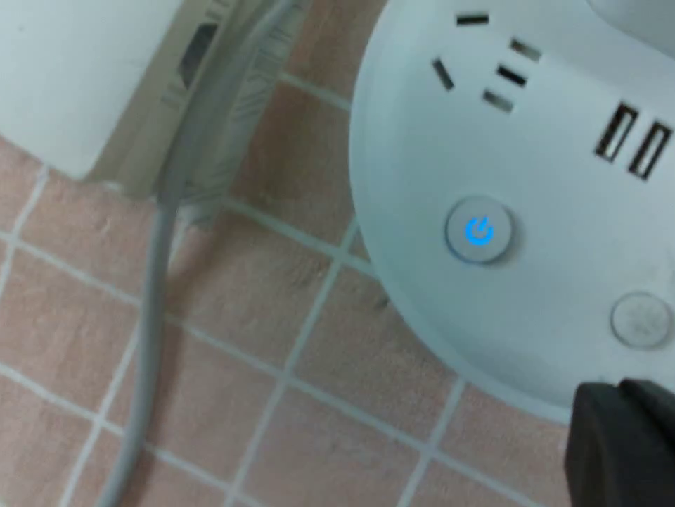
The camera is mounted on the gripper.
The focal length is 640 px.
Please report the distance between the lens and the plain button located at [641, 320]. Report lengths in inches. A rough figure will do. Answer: It's roughly 6 in from the lens.
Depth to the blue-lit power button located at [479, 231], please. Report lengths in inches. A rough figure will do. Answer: Its depth is about 6 in.
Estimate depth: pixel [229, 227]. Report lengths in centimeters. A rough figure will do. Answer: Looks like 20 cm.
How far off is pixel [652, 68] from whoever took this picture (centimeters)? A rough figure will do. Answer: Somewhere near 15 cm.
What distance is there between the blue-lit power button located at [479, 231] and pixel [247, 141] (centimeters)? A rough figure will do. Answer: I get 8 cm.
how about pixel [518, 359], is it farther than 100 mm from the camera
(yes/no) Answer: yes
